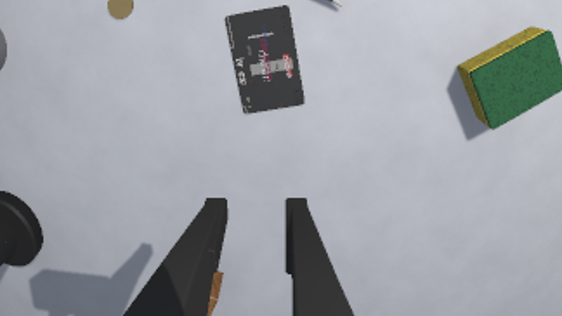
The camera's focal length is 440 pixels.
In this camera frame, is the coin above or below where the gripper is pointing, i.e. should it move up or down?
up
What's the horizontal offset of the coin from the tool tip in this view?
0.129 m left
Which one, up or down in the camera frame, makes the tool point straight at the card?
up
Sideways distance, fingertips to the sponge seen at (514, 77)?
0.202 m right
